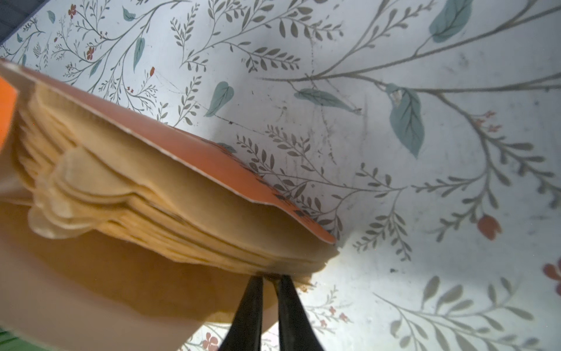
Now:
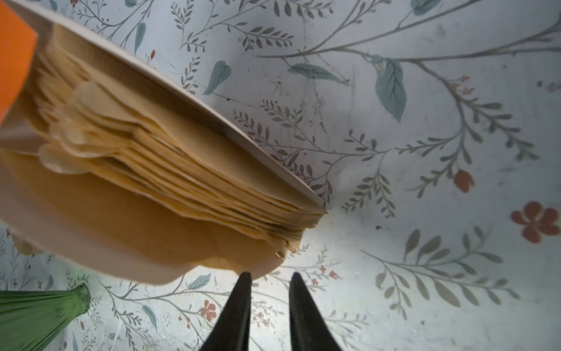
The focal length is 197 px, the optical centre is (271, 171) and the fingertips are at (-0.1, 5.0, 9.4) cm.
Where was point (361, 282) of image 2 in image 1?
[374, 328]
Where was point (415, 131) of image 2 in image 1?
[434, 169]
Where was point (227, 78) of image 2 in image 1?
[230, 100]
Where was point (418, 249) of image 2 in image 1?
[437, 297]
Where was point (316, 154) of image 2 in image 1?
[325, 187]
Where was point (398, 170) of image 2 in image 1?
[415, 210]
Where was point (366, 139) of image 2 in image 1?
[380, 174]
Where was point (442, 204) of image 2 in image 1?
[465, 250]
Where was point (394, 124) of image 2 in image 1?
[411, 160]
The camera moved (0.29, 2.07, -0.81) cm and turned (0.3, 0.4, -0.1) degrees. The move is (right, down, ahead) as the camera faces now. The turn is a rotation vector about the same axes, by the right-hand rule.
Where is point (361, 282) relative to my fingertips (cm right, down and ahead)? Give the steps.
In image 1: (374, 328)
Lens distortion: small
Corrected for the turn = (374, 328) rotated by (-0.3, -0.4, 0.1) degrees = (372, 329)
Disparity in y = 329 − 282 = 47 px
Pixels from centre = 329 − 171 = 158 px
Depth = (focal length × move down − pixels from centre × move ahead) ÷ disparity = (197 × 2.07 − 158 × (-0.81)) ÷ 47 = (407.79 − (-127.98)) ÷ 47 = 535.77 ÷ 47 = 11.4 cm
Right of the camera ≈ 5.2 cm
Down from the camera ≈ 6.1 cm
From the fingertips = (right, down, depth) − fingertips = (5.2, 6.1, 11.4) − (-0.1, 5.0, 9.4) = (5.3, 1.1, 2.0) cm
Between the fingers? no
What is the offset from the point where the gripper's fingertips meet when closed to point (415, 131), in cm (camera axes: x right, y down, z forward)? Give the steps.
In image 1: (434, 169)
Lens distortion: small
Corrected for the turn = (434, 169) rotated by (-0.3, -0.4, 0.1) degrees = (432, 170)
Disparity in y = 170 − 131 = 39 px
Pixels from centre = 170 − 171 = -1 px
Depth = (focal length × move down − pixels from centre × move ahead) ÷ disparity = (197 × 2.07 − (-1) × (-0.81)) ÷ 39 = (407.79 − 0.81) ÷ 39 = 406.98 ÷ 39 = 10.4 cm
Right of the camera = (x − centre x) × depth ÷ focal length = (415 − 271) × 10.4 ÷ 197 = 7.6 cm
Down from the camera = (y − centre y) × depth ÷ focal length = (131 − 171) × 10.4 ÷ 197 = -2.1 cm
From the fingertips = (right, down, depth) − fingertips = (7.6, -2.1, 10.4) − (-0.1, 5.0, 9.4) = (7.7, -7.1, 1.0) cm
Between the fingers? no
